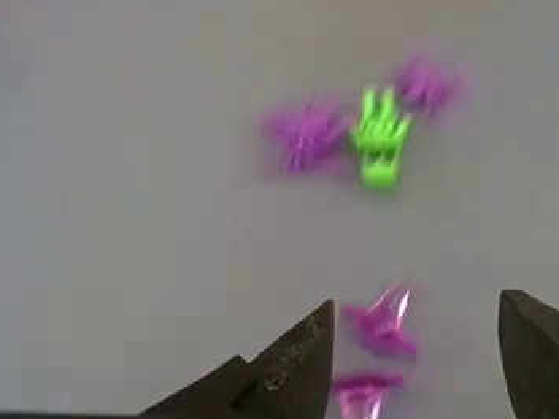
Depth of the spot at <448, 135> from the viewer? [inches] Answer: Roughly 6.8 in from the viewpoint.
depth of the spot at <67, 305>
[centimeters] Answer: The camera is 15.5 cm from the spot at <67, 305>.
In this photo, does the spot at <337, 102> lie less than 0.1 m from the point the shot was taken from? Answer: no
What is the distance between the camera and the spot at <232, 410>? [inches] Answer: Around 2.3 in.
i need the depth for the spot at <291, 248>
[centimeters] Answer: It's roughly 15.8 cm from the lens.
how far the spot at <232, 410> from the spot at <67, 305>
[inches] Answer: About 4.4 in.
